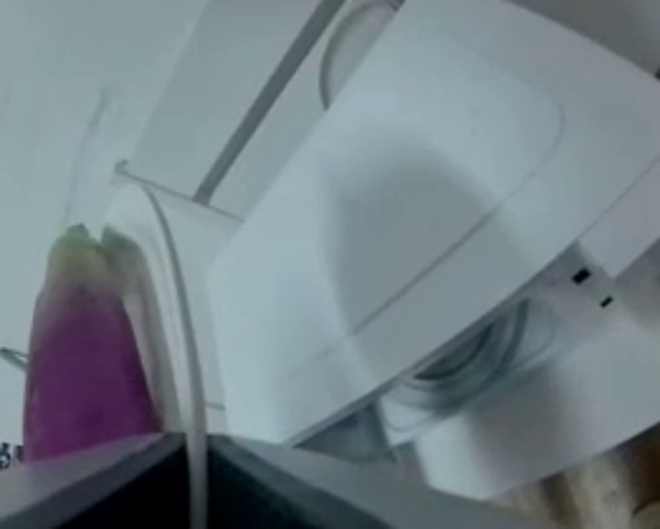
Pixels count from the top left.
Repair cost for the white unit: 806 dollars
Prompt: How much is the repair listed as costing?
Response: The repair is listed as costing 806 dollars.

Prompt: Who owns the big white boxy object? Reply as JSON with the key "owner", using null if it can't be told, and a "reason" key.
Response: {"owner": null, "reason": "The photo does not show who owns it."}

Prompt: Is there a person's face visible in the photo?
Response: No, there is no person's face visible in the photo.

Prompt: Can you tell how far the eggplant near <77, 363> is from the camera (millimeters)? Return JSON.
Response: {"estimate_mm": 107}

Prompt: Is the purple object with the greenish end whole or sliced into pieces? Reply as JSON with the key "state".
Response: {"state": "whole"}

